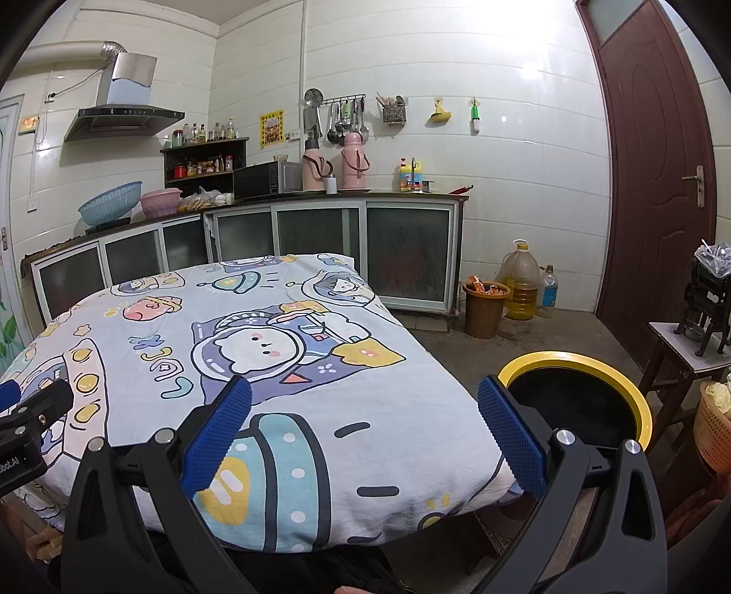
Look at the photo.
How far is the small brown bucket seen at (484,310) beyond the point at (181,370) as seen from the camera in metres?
1.09
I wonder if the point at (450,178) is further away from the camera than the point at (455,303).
Yes
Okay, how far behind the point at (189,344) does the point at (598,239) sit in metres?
1.11
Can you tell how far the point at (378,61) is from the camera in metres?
1.53
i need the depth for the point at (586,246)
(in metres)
1.52
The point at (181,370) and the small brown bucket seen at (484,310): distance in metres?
1.39
